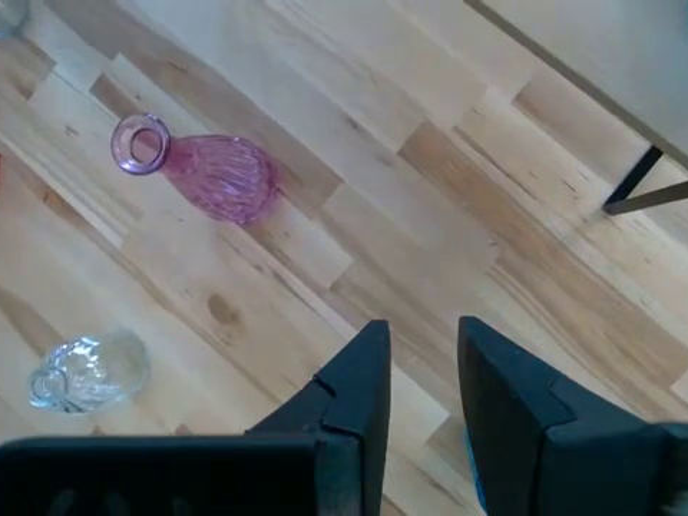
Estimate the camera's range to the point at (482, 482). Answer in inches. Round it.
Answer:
Roughly 3 in
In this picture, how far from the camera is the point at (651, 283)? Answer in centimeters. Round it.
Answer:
Roughly 35 cm
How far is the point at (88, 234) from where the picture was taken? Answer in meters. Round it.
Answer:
Roughly 0.43 m
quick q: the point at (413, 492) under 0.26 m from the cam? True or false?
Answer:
False
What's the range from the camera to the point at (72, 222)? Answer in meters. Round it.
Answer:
Roughly 0.43 m
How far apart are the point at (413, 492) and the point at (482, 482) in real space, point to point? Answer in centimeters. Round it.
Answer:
Roughly 34 cm
